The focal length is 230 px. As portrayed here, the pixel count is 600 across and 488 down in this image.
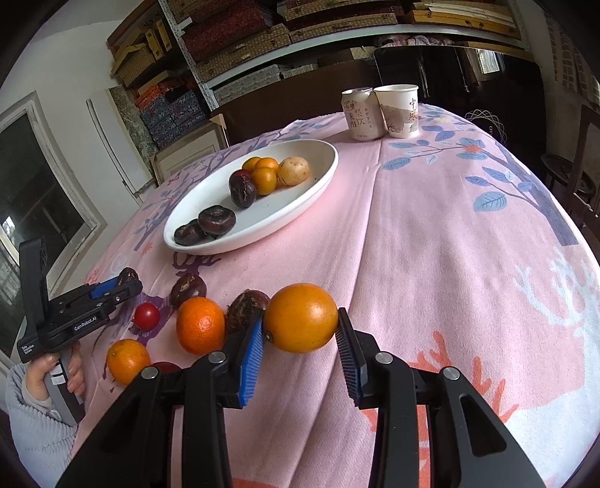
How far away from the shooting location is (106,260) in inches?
15.47

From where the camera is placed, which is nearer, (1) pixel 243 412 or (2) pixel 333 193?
(1) pixel 243 412

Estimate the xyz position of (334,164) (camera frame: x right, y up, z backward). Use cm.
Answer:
(3.6, 10.0, -23.6)

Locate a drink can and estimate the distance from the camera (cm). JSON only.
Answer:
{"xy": [362, 115], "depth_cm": 31.2}

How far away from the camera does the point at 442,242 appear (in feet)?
0.506

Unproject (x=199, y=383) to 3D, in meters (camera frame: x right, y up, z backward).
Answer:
(-0.033, -0.041, -0.061)

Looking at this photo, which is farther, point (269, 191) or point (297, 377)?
point (269, 191)

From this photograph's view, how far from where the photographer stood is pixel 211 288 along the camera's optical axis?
217mm

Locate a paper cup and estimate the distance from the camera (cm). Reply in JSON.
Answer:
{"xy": [399, 111], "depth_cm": 27.5}

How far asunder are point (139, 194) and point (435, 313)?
5.621 ft

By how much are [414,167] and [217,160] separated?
0.509 m

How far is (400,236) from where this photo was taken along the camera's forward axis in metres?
0.178

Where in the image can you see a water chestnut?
(246, 308)

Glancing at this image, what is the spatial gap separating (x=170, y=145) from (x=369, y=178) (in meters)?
1.514

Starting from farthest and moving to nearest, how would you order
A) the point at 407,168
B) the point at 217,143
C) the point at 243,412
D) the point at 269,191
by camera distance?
the point at 217,143 > the point at 269,191 > the point at 407,168 > the point at 243,412

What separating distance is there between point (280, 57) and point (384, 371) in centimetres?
138.4

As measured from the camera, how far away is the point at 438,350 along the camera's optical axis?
0.108 metres

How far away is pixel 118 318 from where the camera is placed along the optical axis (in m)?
0.241

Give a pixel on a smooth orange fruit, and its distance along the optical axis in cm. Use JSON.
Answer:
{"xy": [300, 317], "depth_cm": 10.4}

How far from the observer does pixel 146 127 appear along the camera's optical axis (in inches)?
47.89

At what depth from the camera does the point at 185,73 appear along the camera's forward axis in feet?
3.929
